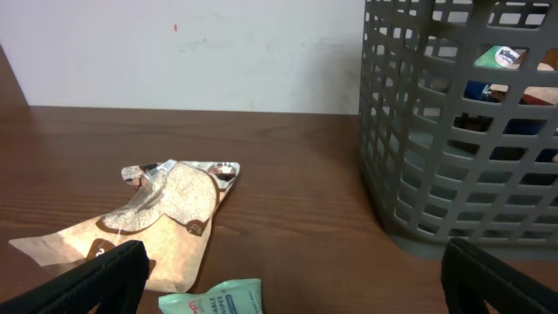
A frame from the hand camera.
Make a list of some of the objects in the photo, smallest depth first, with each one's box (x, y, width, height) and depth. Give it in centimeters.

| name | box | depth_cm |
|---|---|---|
| gray plastic basket | [359, 0, 199, 258] | 31.7 |
| beige plastic food bag | [10, 160, 230, 132] | 32.2 |

